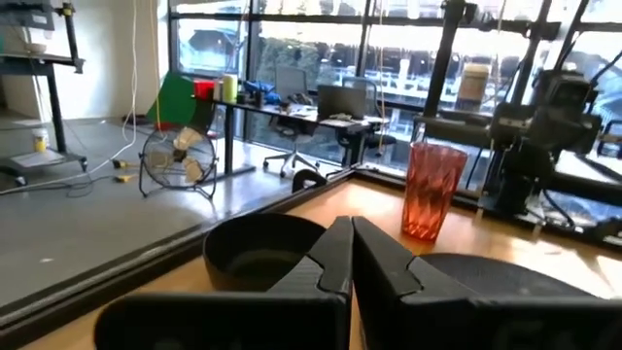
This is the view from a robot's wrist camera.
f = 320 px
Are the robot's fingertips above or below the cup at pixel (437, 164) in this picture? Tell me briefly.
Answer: The robot's fingertips appear below the cup at pixel (437, 164) in the picture.
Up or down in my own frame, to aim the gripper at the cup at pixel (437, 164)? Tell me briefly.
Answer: Shift down.
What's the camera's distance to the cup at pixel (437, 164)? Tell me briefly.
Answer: It's about 50 cm away.
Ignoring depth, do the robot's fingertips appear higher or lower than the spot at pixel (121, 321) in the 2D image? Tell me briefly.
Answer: In the 2D image, the robot's fingertips appear higher than the spot at pixel (121, 321).
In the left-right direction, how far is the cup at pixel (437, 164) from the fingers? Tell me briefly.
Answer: Roughly 19 cm right for the cup at pixel (437, 164).
